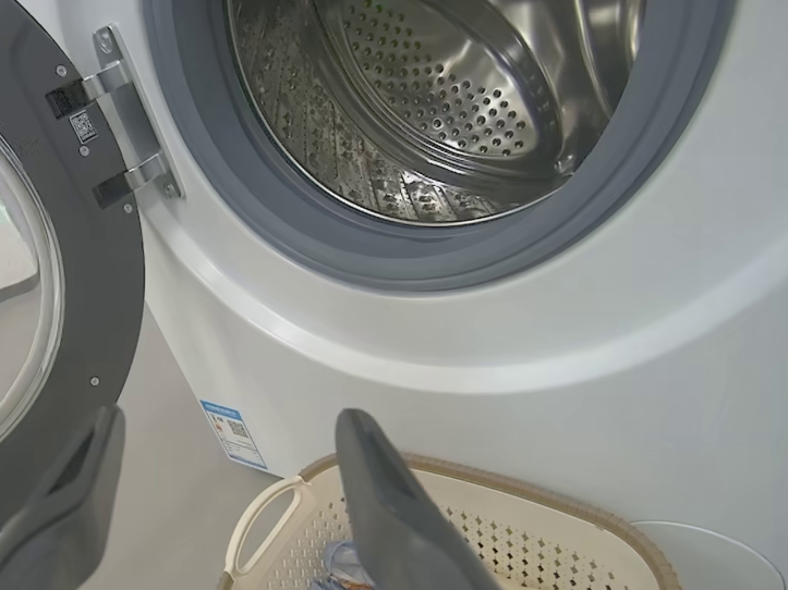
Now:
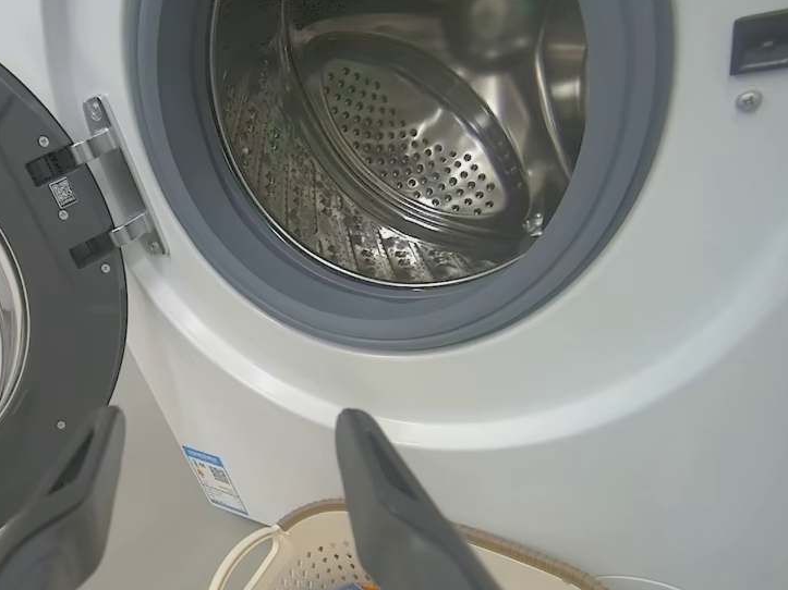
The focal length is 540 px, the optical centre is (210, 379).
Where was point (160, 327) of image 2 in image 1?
[178, 275]
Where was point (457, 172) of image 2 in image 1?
[485, 110]
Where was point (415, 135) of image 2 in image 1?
[442, 71]
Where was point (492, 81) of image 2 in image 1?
[525, 8]
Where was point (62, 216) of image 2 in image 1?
[83, 152]
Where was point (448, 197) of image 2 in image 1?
[475, 138]
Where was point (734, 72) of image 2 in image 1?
out of view
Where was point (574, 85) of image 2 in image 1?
[614, 10]
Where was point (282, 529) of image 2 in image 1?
[304, 480]
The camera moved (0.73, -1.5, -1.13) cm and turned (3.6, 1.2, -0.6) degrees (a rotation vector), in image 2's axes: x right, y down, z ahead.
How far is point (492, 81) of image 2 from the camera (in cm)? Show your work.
Same point in image 1: (525, 8)
Lens distortion: too large to triangulate
Depth by eye: about 55.0 cm
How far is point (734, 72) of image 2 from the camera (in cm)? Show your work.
Same point in image 1: out of view, so can't triangulate
Depth by eye: about 20.5 cm
